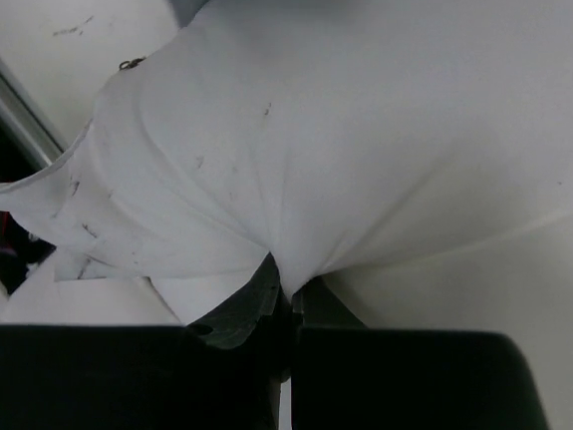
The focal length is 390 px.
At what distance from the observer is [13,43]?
0.343 m

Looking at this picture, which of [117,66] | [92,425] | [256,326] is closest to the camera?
[92,425]

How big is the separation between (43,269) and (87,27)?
21.6 cm

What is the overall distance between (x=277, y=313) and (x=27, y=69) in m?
0.368

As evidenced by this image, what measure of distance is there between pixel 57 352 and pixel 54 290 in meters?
0.389

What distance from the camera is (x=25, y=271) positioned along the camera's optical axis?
0.371 m

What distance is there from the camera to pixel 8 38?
0.343m

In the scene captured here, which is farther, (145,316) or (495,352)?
(145,316)

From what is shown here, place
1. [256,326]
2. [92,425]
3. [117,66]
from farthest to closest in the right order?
1. [117,66]
2. [256,326]
3. [92,425]

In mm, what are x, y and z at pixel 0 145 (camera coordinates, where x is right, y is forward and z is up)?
(-241, 339, 59)

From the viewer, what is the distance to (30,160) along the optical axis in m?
0.354

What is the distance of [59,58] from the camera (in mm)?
336

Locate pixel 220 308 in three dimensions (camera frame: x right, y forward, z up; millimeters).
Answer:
(-15, 91, -21)

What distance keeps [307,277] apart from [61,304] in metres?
0.339

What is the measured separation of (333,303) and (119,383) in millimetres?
65

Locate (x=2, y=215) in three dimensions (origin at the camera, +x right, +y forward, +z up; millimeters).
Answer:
(-256, 364, -1)

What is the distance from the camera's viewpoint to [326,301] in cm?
9.3

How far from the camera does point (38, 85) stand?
1.127 feet

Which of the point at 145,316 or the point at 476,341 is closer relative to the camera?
the point at 476,341

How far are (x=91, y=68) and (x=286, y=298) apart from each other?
0.319 metres

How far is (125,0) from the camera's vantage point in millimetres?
317

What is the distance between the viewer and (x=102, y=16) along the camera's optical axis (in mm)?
323

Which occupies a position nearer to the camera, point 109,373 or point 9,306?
point 109,373
